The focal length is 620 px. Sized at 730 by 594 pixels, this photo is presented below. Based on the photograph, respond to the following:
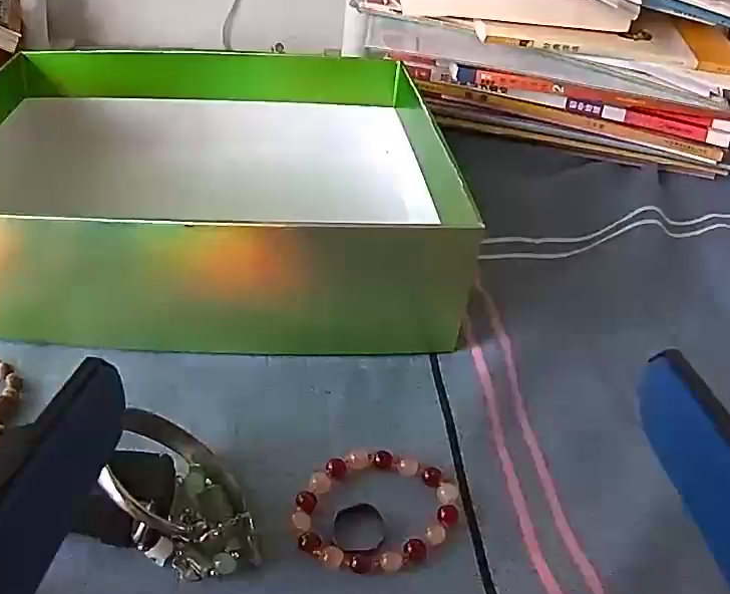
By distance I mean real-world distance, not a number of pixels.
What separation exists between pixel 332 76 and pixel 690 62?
0.892 ft

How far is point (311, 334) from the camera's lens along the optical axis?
0.273 meters

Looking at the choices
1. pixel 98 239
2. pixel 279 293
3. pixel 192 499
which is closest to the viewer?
pixel 192 499

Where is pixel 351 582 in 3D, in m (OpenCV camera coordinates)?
(-0.005, 0.101, 0.201)

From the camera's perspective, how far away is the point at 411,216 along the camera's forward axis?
0.370 m

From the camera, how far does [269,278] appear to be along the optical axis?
0.249m

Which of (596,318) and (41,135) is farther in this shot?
(41,135)

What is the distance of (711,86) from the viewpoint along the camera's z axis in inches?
15.63

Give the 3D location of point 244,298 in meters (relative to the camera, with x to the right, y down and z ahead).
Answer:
(-0.050, 0.001, 0.255)

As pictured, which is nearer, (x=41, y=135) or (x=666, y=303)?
(x=666, y=303)

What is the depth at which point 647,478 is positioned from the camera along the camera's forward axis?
9.42 inches

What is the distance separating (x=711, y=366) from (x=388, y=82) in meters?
0.276

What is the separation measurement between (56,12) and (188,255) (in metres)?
0.536

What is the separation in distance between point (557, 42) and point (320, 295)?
0.853 feet

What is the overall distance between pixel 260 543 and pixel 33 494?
145 mm

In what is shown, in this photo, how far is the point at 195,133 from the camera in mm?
409

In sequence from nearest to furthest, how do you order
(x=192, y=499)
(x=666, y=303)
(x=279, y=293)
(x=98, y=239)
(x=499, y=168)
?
1. (x=192, y=499)
2. (x=98, y=239)
3. (x=279, y=293)
4. (x=666, y=303)
5. (x=499, y=168)

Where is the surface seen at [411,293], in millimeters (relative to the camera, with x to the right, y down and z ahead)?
(20, -1, 264)

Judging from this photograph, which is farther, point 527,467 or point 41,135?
point 41,135

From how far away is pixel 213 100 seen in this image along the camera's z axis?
1.299 feet

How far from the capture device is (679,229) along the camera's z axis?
1.281 feet

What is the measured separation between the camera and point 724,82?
397 millimetres

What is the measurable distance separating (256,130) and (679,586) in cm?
37.0
